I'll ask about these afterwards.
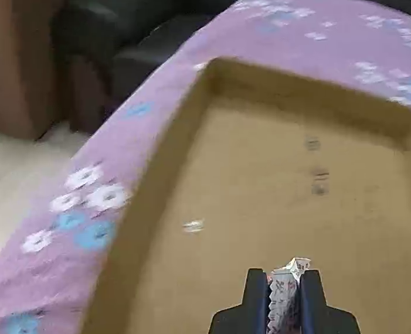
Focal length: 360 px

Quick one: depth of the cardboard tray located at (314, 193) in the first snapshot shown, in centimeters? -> 25.1
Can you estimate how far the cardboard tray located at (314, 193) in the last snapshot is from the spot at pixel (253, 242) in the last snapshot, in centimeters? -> 6.5
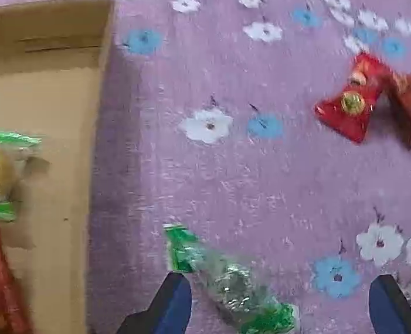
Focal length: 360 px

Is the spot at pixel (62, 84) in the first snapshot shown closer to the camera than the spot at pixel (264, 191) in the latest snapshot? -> No.
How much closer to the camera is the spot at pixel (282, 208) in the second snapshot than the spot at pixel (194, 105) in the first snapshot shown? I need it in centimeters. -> 11.6
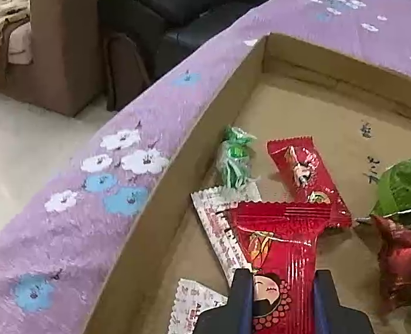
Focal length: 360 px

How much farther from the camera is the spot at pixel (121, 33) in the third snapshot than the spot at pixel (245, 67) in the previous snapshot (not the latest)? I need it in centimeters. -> 103.8
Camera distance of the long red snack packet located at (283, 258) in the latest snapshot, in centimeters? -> 11.2
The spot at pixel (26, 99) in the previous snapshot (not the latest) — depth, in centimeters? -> 19.8
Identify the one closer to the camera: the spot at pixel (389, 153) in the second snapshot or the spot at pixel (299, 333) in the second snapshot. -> spot at pixel (299, 333) in the second snapshot
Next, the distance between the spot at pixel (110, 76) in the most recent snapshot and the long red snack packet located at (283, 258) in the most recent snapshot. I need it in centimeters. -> 141.5
